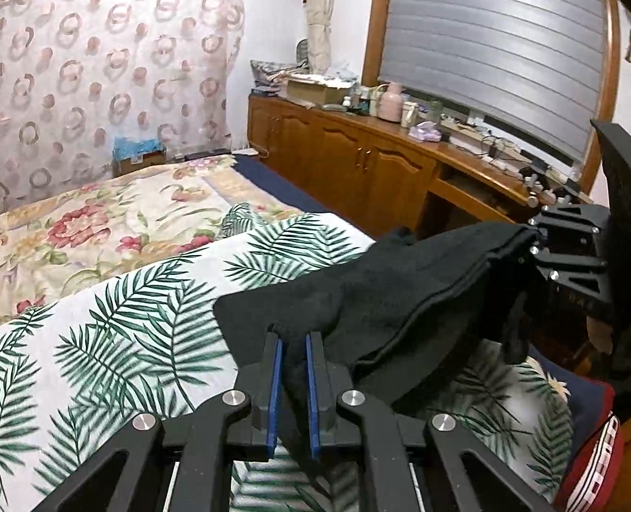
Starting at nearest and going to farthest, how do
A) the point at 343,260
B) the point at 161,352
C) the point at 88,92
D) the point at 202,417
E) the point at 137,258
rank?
the point at 202,417 < the point at 161,352 < the point at 343,260 < the point at 137,258 < the point at 88,92

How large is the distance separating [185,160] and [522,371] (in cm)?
204.5

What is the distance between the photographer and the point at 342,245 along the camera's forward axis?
38.8 cm

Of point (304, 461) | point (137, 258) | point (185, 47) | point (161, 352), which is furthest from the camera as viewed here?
point (185, 47)

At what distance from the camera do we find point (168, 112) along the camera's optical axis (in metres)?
1.601

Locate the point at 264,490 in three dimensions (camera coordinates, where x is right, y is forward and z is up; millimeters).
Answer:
(-31, 148, -156)

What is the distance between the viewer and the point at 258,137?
206.9 centimetres

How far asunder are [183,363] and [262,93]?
213.4cm

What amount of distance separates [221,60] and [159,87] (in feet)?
1.522

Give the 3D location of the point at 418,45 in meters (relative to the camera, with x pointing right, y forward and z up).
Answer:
(0.644, 1.369, 1.276)

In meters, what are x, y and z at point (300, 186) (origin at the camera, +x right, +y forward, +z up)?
(-0.092, 1.889, 0.457)

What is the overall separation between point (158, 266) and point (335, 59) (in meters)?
2.057

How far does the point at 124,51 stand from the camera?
1175mm

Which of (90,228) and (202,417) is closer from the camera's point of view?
(202,417)

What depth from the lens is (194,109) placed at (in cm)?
171.1

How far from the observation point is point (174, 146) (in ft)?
5.767

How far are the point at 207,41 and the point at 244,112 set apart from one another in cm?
66.1

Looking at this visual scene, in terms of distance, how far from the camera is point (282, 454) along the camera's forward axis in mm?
171

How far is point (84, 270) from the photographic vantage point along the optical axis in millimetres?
622

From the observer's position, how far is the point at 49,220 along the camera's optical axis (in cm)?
76.9

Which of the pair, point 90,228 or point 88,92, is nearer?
point 90,228

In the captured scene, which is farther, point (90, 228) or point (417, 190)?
point (417, 190)

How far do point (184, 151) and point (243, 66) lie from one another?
2.522ft
